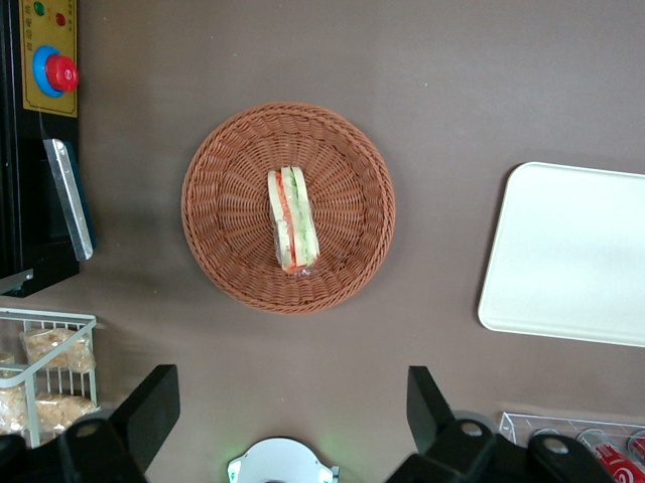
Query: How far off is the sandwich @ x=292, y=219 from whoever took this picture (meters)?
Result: ~0.499 m
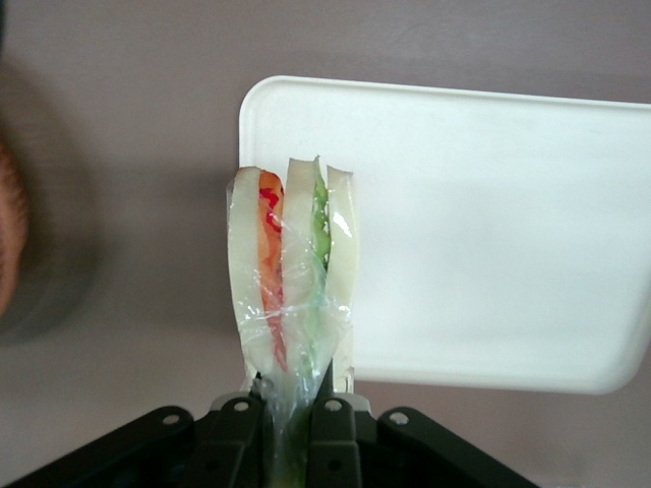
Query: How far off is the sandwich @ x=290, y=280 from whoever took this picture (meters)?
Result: ~0.141 m
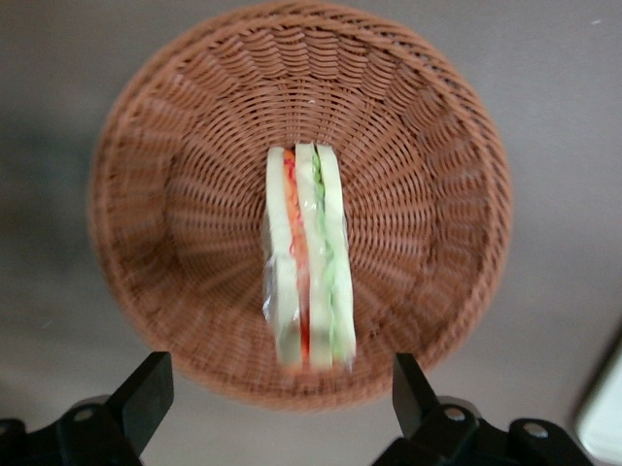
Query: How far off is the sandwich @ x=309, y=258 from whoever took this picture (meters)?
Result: ~0.226 m
